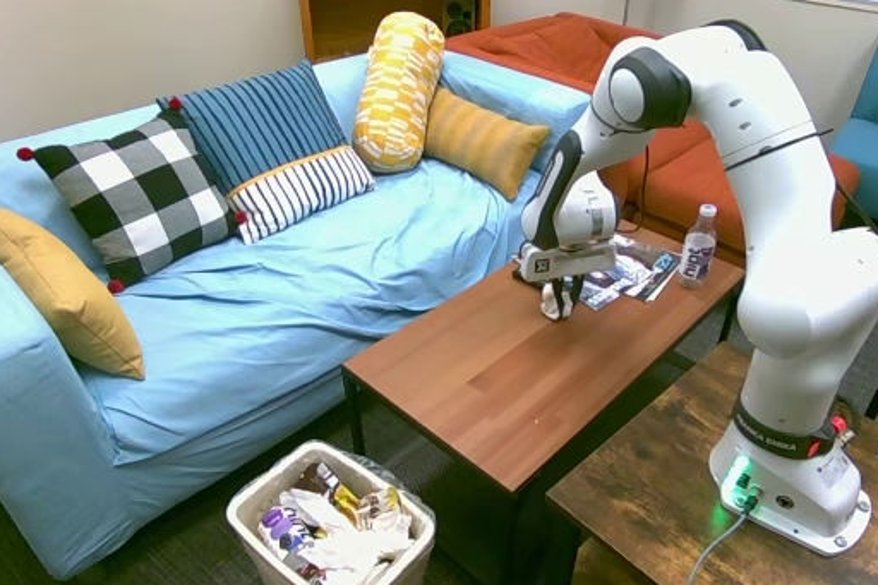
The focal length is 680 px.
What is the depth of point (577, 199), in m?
1.21
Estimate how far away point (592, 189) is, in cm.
122.6
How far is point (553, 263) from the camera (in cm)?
137.6
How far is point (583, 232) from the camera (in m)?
1.21
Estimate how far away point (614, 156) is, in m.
1.06
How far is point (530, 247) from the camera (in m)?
1.36
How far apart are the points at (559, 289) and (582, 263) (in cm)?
7.4
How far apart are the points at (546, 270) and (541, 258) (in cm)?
3.0
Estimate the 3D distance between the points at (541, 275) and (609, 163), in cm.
36.5
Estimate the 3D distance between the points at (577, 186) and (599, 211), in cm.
11.4
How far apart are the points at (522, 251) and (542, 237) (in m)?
0.17
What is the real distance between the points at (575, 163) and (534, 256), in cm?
31.7
